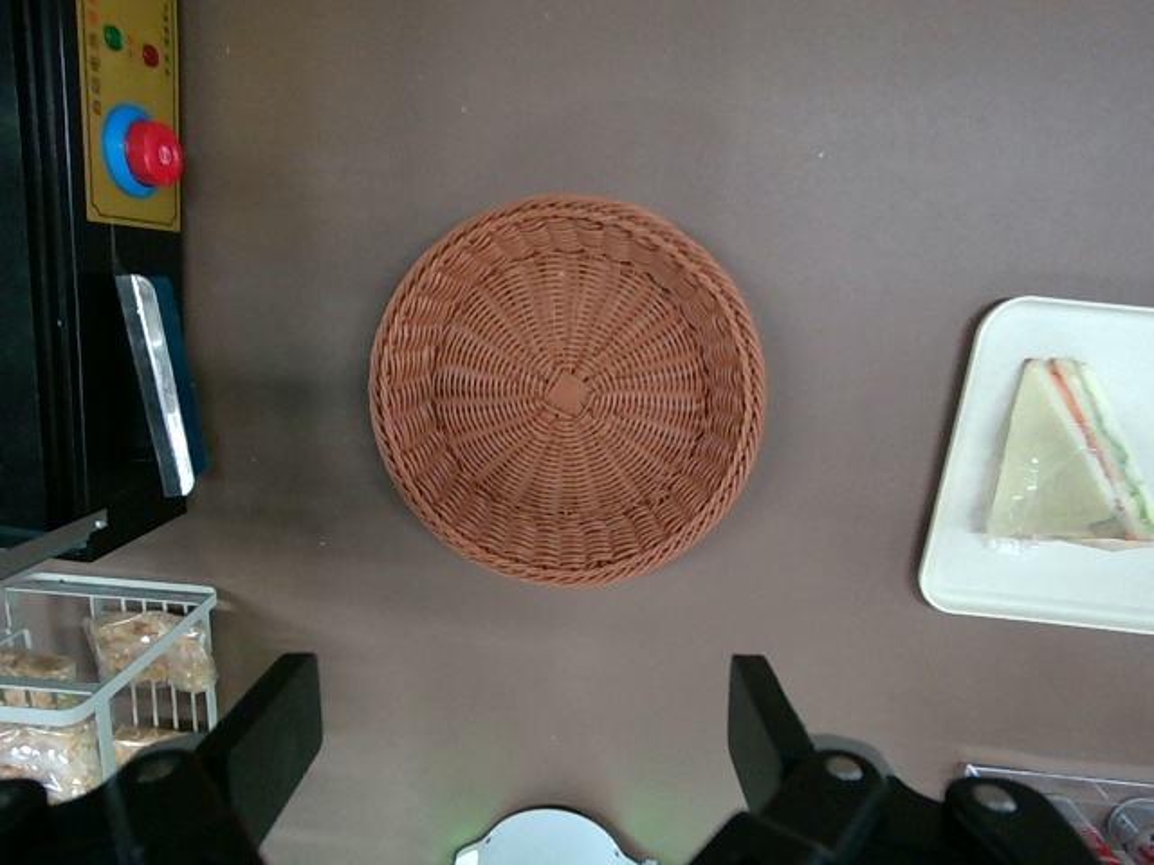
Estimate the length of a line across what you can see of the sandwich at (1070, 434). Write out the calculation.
Actual span ~ 14.1 cm
Edge pixels: (1070, 359), (1070, 541)
Span in pixels = 541 - 359 = 182 px
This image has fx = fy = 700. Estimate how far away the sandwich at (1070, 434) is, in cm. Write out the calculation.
Distance = focal length * actual span / span in pixels = 700 * 14.1 / 182 = 54.2 cm
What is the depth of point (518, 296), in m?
0.543
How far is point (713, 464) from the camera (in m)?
0.540
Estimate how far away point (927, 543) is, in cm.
58.3
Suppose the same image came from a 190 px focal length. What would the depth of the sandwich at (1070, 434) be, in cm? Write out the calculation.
Distance = focal length * actual span / span in pixels = 190 * 14.1 / 182 = 14.7 cm
